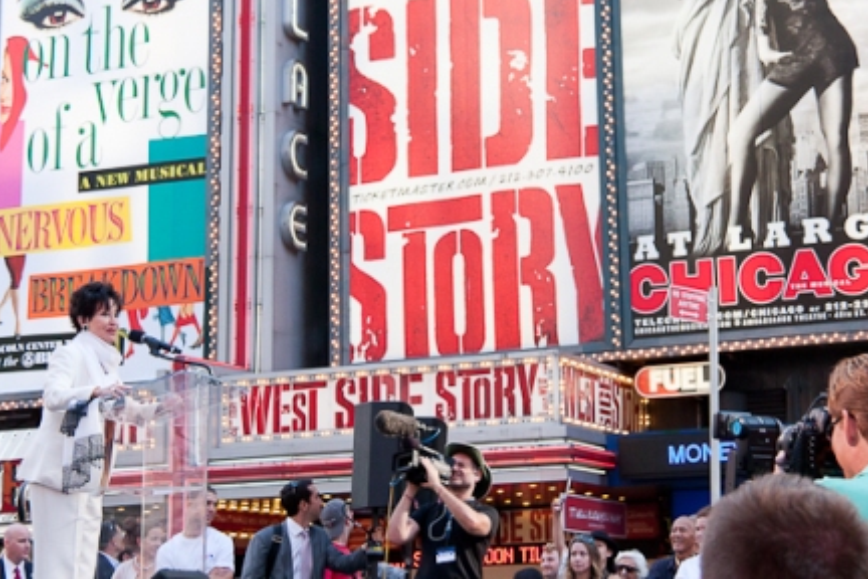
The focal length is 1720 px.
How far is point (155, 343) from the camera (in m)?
9.738
